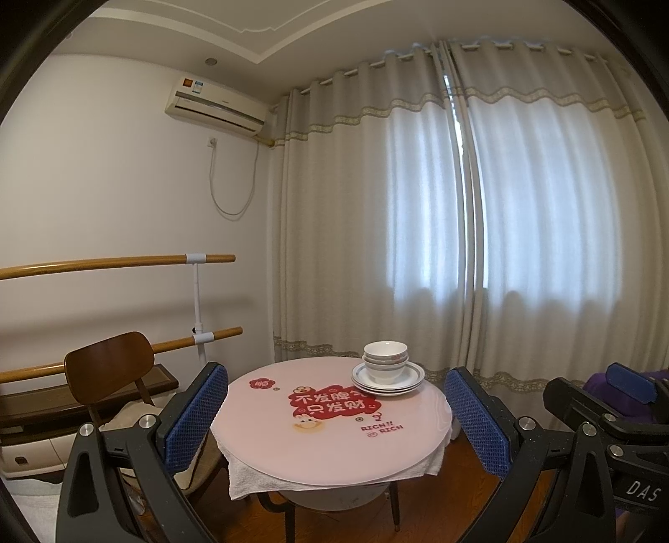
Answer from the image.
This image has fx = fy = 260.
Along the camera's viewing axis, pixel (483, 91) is ninety-nine centimetres out.
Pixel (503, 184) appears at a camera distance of one hundred five centimetres.
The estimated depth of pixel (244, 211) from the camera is two hundred one centimetres.
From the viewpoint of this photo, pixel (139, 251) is one hundred thirty-two centimetres away.
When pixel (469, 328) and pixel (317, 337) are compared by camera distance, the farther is pixel (317, 337).
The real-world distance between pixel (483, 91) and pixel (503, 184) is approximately sixty-two centimetres.
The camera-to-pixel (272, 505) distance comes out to forty-seven centimetres.
